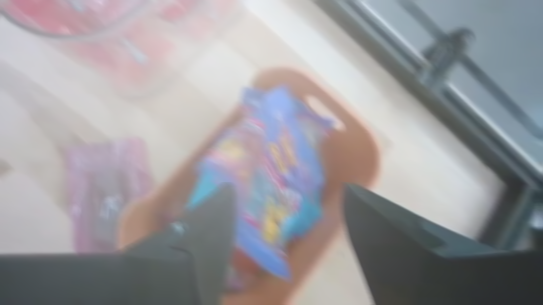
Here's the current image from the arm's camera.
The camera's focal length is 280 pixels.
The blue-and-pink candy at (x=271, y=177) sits 0.058 m from the gripper's fingertips.
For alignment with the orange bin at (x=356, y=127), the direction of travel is right.
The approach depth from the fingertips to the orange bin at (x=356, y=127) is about 0.086 m.
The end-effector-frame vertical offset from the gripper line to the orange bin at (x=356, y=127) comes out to 0.005 m up.
